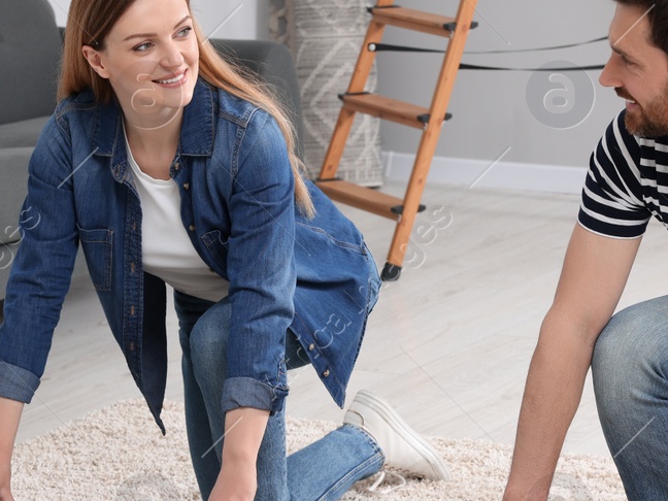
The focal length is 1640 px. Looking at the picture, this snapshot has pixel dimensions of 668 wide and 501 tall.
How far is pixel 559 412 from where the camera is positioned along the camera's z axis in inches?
74.2

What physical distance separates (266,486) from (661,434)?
1.86ft

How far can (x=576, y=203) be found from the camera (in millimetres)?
4963

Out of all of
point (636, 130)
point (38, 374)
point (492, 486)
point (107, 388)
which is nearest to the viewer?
point (636, 130)

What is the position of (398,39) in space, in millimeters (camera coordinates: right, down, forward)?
(210, -684, 5361)

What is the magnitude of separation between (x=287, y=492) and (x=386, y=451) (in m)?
0.28

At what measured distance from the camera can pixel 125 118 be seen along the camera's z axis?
7.02 feet

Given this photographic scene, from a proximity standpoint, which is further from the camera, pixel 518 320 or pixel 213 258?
pixel 518 320

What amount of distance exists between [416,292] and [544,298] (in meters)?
0.31

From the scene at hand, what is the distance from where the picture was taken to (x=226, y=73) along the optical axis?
214 centimetres

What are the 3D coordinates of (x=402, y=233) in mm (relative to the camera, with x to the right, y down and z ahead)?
(173, -43, 4150)

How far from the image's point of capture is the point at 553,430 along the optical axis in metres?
1.87

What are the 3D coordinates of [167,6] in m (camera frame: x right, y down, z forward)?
(-0.20, -0.30, 2.03)

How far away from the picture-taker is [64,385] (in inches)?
131

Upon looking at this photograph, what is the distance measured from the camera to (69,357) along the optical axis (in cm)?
354

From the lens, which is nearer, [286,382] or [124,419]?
[286,382]

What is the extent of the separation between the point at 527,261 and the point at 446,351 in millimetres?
833

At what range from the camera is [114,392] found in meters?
3.27

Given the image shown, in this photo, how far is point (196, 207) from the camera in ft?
6.97

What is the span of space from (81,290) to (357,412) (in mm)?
1622

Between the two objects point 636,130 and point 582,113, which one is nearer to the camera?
point 636,130

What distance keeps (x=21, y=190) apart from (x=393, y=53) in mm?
2199

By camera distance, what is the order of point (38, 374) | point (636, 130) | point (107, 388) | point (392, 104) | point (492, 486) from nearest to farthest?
point (636, 130) → point (38, 374) → point (492, 486) → point (107, 388) → point (392, 104)
